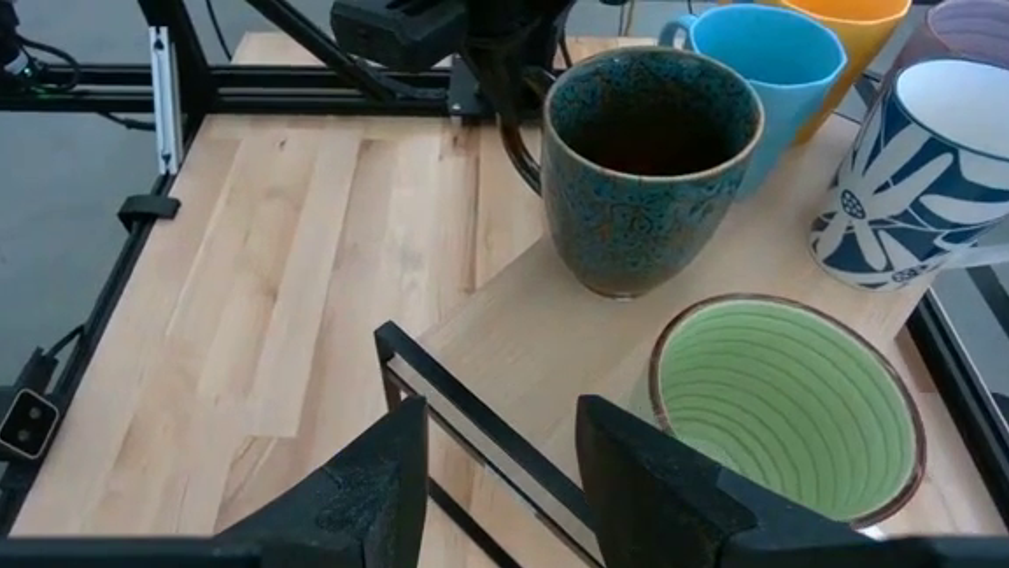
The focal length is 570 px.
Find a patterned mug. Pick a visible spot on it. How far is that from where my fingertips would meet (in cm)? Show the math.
Where the fingertips would meet: at (508, 416), depth ≈ 10.9 cm
Patterned mug: at (932, 172), depth ≈ 27.1 cm
Forward = object depth - fingertip depth = 27.1 - 10.9 = 16.2 cm
Right of the fingertips ≈ 22.1 cm
Down from the fingertips ≈ -8.9 cm
Distance = sqrt(forward^2 + right^2 + down^2) = sqrt(16.2^2 + 22.1^2 + (-8.9)^2) = 28.8 cm
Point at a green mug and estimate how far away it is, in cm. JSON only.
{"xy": [783, 407], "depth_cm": 22.6}
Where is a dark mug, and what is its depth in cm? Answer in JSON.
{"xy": [649, 162], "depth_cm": 32.4}
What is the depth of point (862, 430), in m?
0.20
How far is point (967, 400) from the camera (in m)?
0.45
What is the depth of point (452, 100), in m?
0.66
